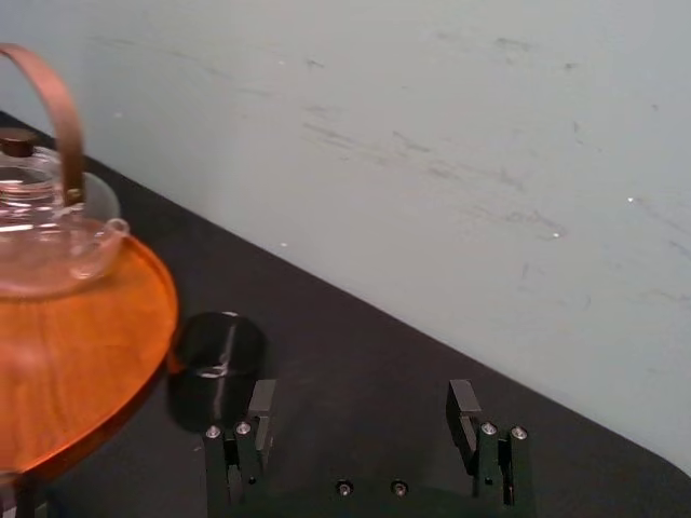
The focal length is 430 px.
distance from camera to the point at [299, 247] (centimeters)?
50.9 cm.
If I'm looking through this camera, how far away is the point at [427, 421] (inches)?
14.2 in.
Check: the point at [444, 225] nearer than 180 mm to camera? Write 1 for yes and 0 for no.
0
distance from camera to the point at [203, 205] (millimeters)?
555 mm.
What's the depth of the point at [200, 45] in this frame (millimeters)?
473 mm.
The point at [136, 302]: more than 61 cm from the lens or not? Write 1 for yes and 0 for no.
0
